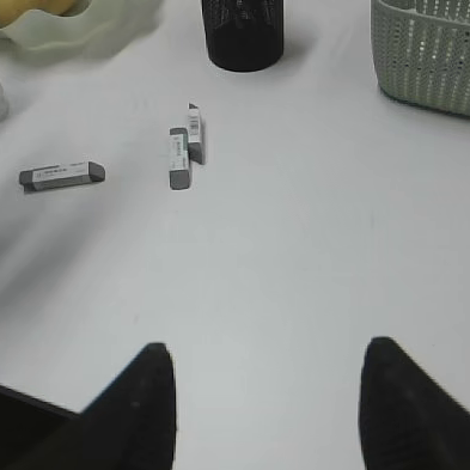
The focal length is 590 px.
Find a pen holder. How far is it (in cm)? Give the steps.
Position in the image: (243, 29)
Edges: (206, 35), (282, 35)
Apparent span = 282 - 206 = 76 px
Actual span: about 7.1 cm
Depth = focal length * actual span / apparent span = 590 * 7.1 / 76 = 55.1 cm
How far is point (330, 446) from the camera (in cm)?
33.3
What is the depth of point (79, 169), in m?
0.462
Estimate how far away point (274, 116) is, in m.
0.514
